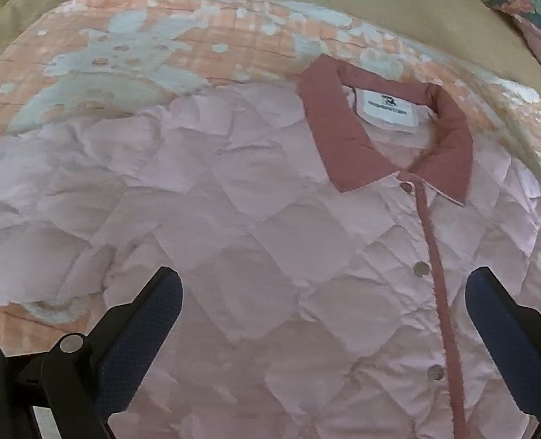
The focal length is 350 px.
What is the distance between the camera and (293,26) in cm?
48.9

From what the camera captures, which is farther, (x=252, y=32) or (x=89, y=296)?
(x=252, y=32)

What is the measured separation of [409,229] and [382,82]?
0.731ft

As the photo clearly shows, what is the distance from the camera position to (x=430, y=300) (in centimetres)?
28.5

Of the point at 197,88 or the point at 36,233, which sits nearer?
the point at 36,233

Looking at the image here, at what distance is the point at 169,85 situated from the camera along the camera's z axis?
0.39m

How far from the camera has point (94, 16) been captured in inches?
17.00

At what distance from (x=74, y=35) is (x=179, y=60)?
0.608 feet

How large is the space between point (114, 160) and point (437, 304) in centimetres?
31.6

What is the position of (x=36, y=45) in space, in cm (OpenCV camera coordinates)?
(-36.8, -24.1, 38.7)

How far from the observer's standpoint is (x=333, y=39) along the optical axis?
1.626ft

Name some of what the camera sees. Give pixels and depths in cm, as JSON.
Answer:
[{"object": "darker pink collar", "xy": [333, 142], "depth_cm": 34.3}, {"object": "orange patterned quilt", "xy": [142, 44], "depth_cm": 42.5}, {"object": "pink quilted jacket", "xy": [300, 247], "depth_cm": 29.0}]

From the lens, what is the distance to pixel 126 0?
1.464 feet

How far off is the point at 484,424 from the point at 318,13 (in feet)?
2.05

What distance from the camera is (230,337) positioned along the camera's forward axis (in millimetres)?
247

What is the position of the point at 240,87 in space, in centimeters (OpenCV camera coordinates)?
(-3.6, -14.7, 37.0)

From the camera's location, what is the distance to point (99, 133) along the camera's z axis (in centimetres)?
29.5

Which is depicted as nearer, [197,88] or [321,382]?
[321,382]
